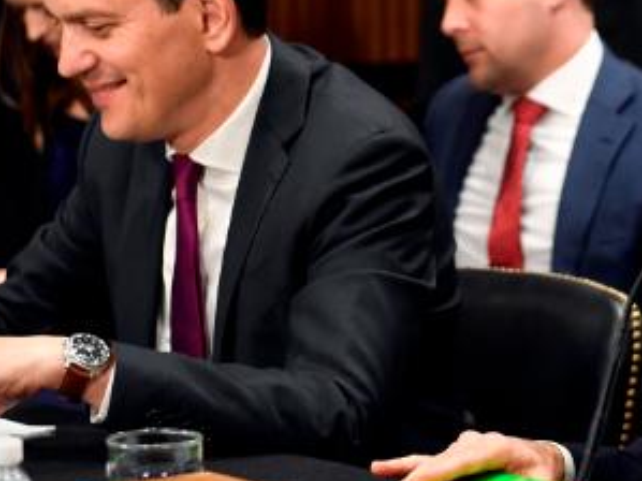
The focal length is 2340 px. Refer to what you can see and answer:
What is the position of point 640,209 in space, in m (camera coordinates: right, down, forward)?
(0.57, -0.05, 4.14)

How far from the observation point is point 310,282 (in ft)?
9.35

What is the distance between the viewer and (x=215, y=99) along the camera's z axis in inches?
119

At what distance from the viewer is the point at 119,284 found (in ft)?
10.1

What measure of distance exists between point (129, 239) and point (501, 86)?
1.54 m

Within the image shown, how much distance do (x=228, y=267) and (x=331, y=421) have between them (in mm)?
384

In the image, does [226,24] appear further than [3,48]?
No

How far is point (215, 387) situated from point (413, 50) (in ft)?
16.1

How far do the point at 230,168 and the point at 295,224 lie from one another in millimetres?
175

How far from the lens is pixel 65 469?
240 centimetres

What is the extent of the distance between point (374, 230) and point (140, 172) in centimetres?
40

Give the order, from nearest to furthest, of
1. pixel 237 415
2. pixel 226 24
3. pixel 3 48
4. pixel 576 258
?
pixel 237 415
pixel 226 24
pixel 576 258
pixel 3 48

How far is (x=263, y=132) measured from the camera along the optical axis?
298cm

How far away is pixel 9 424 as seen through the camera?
2.64 m

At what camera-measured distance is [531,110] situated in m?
4.46

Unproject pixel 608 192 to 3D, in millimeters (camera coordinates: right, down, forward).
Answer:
(515, -86, 4167)

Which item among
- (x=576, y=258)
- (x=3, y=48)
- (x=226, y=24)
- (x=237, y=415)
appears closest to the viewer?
(x=237, y=415)

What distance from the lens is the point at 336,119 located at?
2972 millimetres

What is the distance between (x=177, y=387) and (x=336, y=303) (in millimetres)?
297

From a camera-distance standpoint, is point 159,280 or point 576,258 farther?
point 576,258

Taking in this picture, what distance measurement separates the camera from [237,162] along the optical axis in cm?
302

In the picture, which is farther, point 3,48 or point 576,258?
point 3,48

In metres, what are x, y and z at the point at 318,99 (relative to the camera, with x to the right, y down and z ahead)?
(0.00, -0.18, 3.03)
